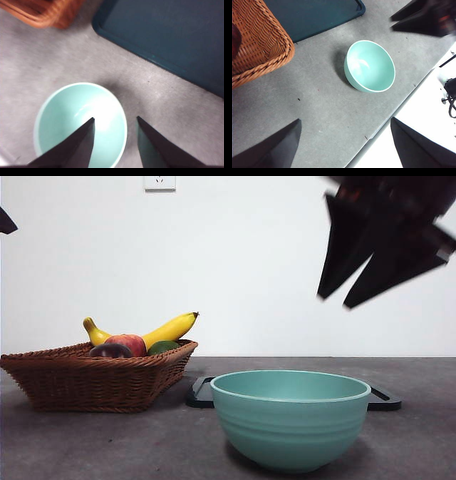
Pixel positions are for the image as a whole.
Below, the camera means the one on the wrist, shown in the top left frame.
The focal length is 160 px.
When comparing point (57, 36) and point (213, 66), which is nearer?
point (213, 66)

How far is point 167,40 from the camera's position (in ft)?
0.811

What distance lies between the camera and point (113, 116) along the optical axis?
244 millimetres

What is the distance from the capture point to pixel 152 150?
0.083m

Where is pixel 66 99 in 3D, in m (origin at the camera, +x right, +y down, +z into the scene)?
(-0.066, 0.023, 0.233)

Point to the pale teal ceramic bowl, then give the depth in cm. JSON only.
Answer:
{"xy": [62, 115], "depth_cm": 24.1}

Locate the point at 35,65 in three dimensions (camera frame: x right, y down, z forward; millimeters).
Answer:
(-141, -34, 301)

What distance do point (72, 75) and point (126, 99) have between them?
0.104 m

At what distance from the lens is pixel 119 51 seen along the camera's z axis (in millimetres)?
268

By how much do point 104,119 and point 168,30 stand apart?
0.561ft

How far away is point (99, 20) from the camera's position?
11.15 inches

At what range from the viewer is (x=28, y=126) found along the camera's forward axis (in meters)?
0.276

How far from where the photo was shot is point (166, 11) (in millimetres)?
257

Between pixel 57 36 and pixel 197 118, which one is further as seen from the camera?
pixel 57 36

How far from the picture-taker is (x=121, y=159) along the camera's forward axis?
0.231m

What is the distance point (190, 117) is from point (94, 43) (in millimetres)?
192

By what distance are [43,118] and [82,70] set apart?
9.9 cm

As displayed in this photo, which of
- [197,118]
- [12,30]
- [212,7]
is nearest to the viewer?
[197,118]
